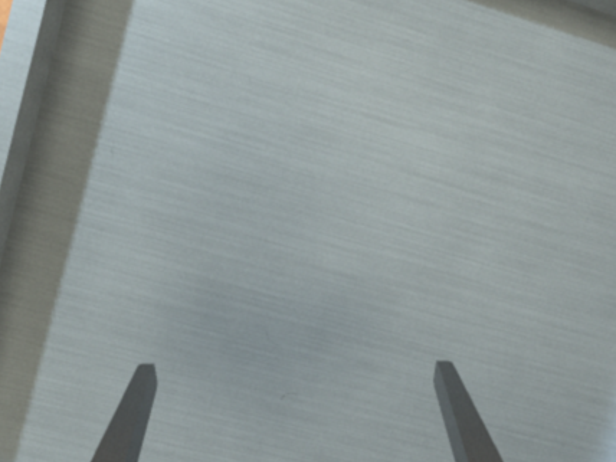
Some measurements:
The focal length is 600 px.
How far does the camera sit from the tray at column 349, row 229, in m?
0.172 meters
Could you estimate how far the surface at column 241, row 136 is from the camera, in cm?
16.7 centimeters
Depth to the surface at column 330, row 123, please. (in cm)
16.9 centimeters
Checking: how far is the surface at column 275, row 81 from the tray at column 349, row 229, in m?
0.047 meters
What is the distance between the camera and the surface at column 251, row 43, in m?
0.165 meters
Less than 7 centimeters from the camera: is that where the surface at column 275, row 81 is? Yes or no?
no
